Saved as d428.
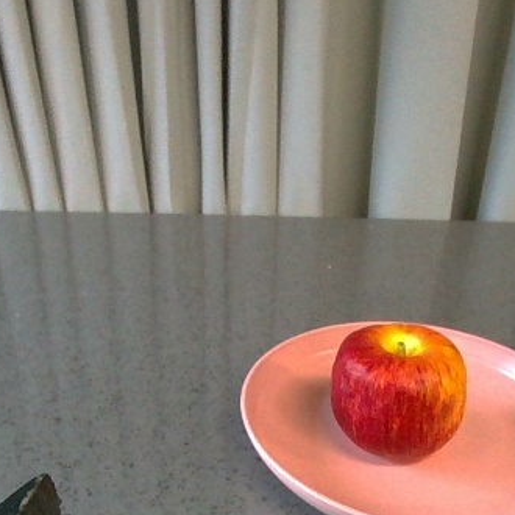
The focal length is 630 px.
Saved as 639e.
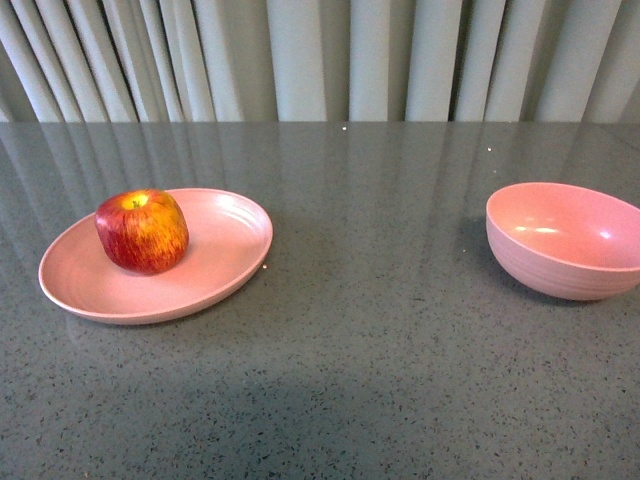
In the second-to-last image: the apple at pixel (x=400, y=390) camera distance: 11.8 inches
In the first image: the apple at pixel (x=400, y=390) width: 2.7 inches
